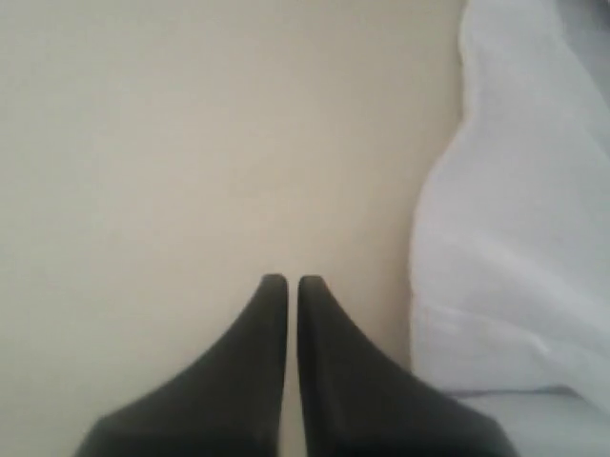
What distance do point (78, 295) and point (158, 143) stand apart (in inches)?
2.40

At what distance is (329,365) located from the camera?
72mm

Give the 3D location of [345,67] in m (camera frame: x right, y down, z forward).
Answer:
(0.018, -0.060, 0.202)

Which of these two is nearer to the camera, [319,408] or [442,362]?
[319,408]

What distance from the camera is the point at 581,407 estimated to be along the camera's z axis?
161mm

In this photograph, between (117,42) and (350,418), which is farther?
(117,42)

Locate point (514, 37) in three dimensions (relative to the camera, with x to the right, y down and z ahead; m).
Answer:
(0.098, -0.079, 0.221)

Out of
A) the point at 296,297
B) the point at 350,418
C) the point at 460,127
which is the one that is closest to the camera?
the point at 350,418

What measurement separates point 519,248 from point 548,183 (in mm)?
34

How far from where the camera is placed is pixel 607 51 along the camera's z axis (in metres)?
0.225

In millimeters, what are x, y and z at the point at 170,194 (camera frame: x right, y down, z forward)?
(-48, -5, 171)

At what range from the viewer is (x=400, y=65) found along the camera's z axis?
207 mm

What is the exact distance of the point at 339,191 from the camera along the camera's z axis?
0.180 metres

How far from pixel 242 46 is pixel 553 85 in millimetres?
139

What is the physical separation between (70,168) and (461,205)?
147mm

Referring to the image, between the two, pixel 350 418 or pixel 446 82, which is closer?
pixel 350 418

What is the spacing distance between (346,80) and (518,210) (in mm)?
88

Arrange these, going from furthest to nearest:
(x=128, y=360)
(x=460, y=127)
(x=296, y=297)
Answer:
(x=460, y=127)
(x=128, y=360)
(x=296, y=297)

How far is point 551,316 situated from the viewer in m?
0.172

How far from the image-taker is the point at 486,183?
0.189m

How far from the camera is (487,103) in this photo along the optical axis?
0.671 ft

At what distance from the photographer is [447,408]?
59mm

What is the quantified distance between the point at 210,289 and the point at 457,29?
0.529 feet
